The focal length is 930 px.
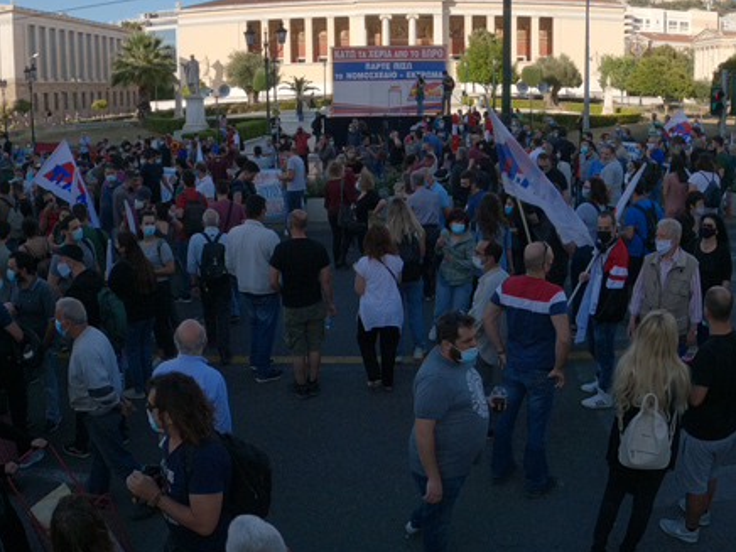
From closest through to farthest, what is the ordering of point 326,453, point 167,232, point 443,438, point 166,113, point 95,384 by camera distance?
point 443,438, point 95,384, point 326,453, point 167,232, point 166,113

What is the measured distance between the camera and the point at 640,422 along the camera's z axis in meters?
5.03

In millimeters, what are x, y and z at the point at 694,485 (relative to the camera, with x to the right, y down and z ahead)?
(2008, 1288, 5681)

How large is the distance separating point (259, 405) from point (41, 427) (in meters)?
1.90

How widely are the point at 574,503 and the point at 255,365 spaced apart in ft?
12.4

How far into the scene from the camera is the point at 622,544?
17.9ft

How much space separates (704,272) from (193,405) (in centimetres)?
571

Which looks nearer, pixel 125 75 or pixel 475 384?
pixel 475 384

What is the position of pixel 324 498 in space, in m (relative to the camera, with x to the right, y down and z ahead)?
(-0.31, 1.59, 6.56)

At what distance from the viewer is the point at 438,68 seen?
33.1 metres

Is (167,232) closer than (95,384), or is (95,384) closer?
(95,384)

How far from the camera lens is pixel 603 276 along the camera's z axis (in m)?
7.92

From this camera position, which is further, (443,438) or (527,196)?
(527,196)

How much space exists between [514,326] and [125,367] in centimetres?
404

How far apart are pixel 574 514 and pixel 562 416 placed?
76.4 inches

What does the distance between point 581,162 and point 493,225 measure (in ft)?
30.9

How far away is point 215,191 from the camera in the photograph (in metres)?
13.6

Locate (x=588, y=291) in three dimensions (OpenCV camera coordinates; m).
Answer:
(1.92, 0.14, 8.15)

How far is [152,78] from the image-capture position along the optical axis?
72471 mm

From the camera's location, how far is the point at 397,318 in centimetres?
836

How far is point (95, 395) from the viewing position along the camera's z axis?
6.03m

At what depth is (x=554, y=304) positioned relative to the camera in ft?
20.2

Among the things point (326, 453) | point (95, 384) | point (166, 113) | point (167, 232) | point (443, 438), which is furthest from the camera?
point (166, 113)
